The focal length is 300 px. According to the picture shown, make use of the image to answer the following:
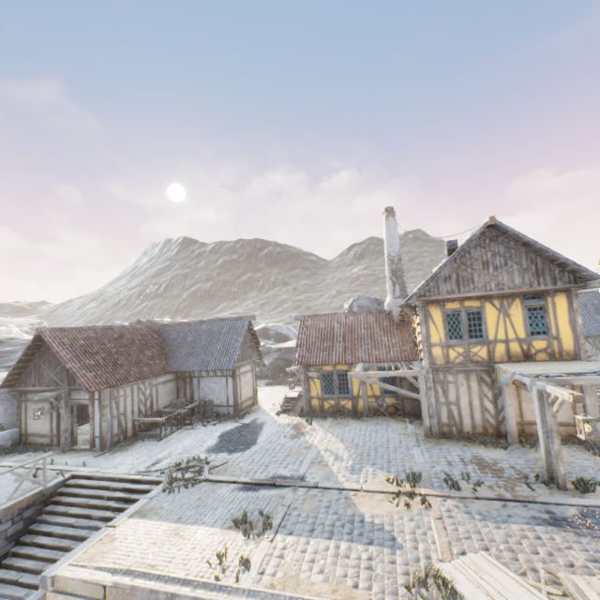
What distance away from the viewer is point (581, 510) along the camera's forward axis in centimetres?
769

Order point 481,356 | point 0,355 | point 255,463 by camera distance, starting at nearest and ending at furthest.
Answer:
point 255,463, point 481,356, point 0,355

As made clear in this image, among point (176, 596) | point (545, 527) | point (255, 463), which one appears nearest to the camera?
point (176, 596)

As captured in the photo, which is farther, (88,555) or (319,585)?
(88,555)

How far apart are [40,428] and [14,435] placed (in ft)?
4.93

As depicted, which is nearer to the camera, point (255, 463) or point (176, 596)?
point (176, 596)

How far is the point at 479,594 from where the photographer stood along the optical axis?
546cm

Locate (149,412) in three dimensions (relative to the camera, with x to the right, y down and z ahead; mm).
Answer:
(-8464, 6302, 16875)

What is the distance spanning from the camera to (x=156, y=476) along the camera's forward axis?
441 inches

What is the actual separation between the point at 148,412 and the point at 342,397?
1092cm

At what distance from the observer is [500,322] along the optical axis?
1244 centimetres

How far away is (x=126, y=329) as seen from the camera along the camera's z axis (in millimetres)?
19094

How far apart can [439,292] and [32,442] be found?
21.2 metres

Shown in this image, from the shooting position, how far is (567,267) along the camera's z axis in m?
11.5

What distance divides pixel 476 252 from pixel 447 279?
1.59 m

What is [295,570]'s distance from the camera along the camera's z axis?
649 cm

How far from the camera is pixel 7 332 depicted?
93.0 ft

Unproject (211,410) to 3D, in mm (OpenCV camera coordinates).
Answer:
(-5399, 6713, 18281)

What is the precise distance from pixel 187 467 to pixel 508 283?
1470 cm

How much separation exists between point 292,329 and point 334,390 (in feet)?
103

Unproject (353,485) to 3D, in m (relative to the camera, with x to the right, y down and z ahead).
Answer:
(1.72, 5.90, 9.56)

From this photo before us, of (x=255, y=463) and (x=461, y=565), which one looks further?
(x=255, y=463)

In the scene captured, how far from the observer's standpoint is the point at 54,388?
1478cm
